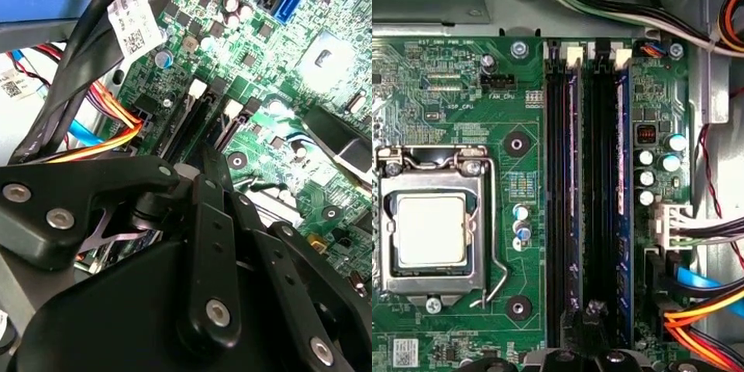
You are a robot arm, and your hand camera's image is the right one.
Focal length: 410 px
Prompt: Determine whether the bare processor socket at pixel <431, 230> is narrower than 2 centimeters.
[A] Yes [B] No
Response: [B] No

Prompt: Sanity check: how long is the bare processor socket at pixel <431, 230> really?
[A] 6.6 centimeters [B] 21.6 centimeters [C] 12.0 centimeters [D] 3.7 centimeters
Response: [A] 6.6 centimeters

